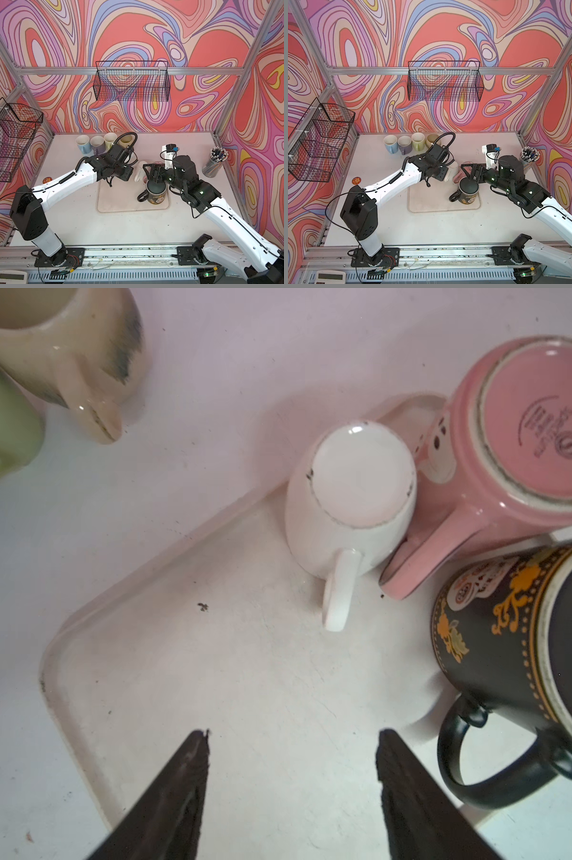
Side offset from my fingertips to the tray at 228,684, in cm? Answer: 4.7 centimeters left
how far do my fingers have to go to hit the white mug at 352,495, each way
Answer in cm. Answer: 3.1 centimeters right, 4.8 centimeters up, 9.1 centimeters forward
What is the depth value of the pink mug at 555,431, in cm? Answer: about 14.5 centimeters
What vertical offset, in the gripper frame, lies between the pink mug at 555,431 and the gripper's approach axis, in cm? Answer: 7.5 centimeters up
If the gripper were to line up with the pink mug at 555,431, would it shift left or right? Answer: right
